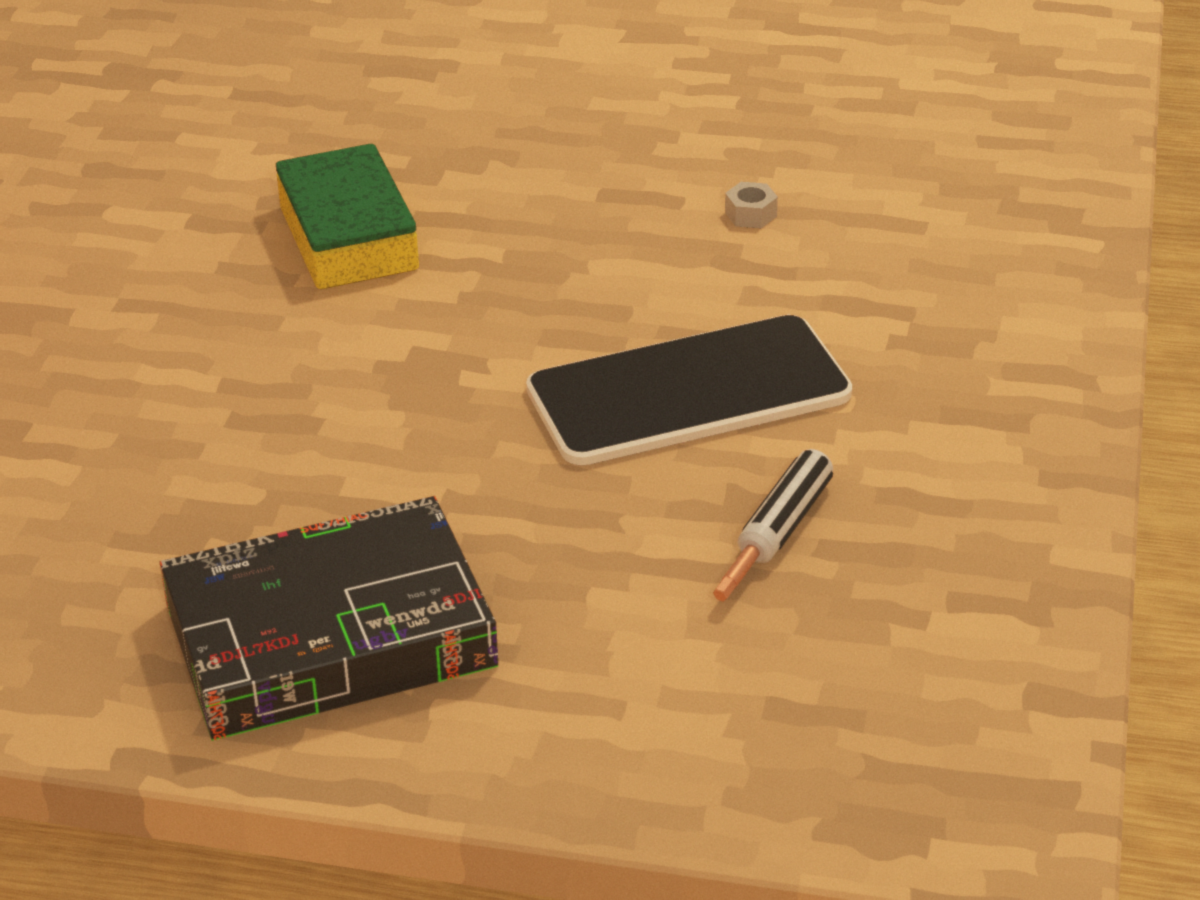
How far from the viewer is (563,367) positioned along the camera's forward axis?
1.26 m

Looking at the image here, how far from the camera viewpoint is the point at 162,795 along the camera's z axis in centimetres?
104.5

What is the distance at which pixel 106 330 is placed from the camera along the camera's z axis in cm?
130.7

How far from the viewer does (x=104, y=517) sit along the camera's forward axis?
118.7 cm

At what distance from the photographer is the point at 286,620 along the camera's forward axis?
108.6 centimetres

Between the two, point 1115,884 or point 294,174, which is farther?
point 294,174

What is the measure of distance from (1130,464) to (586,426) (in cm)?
26.9

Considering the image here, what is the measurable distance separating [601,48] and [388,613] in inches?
22.00

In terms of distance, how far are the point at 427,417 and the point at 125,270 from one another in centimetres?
22.0

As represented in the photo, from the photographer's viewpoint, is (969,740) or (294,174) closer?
(969,740)

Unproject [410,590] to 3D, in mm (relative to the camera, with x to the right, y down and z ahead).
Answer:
(-85, 63, 1100)

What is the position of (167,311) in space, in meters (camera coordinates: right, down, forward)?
(-0.233, -0.075, 1.320)

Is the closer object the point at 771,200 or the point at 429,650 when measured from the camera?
the point at 429,650

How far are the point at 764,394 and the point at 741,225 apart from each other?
165 mm

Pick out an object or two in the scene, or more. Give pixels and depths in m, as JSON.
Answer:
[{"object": "box", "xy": [327, 616], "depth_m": 1.087}, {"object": "nut", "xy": [751, 204], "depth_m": 1.369}]

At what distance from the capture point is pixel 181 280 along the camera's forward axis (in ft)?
4.40

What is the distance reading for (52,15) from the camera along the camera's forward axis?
5.169ft

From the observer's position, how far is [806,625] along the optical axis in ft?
3.68
